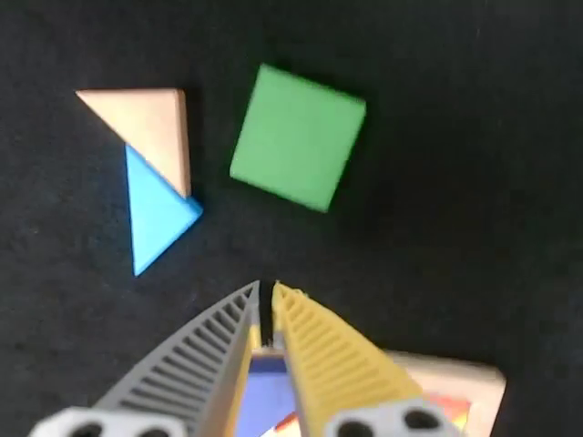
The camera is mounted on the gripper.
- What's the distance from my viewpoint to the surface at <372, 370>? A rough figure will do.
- About 9 cm
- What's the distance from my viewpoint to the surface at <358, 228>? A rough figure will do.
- About 13 cm
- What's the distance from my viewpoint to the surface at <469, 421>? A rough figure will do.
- About 16 cm
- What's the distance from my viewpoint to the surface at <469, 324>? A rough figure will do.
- About 14 cm
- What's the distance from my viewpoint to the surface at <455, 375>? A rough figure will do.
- About 15 cm
